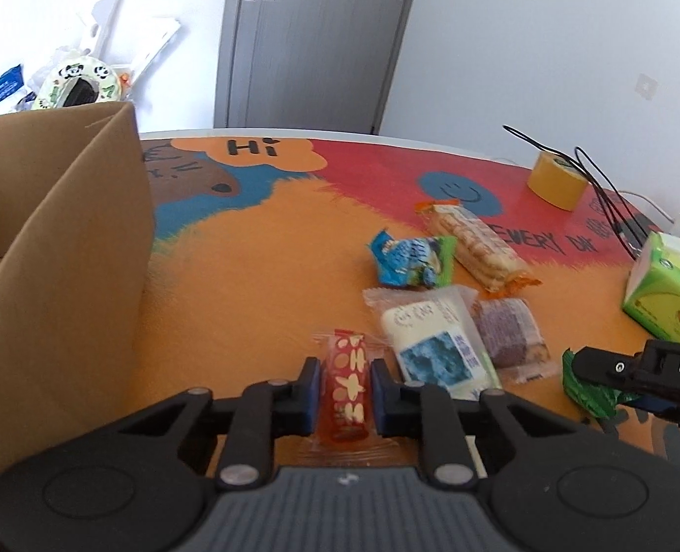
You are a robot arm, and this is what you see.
Q: Tell me the distance from the viewpoint to the point at (442,72). A rough figure will do.
A: About 129 cm.
Q: Tell me the distance from the viewpoint to the point at (342,186). A rough figure will do.
A: About 32 cm.
Q: Tell me the distance from the viewpoint to the point at (246,123). A rough figure will do.
A: About 171 cm.
Q: Tell me the distance from the viewpoint to the point at (485,379). A rough figure will do.
A: About 14 cm.
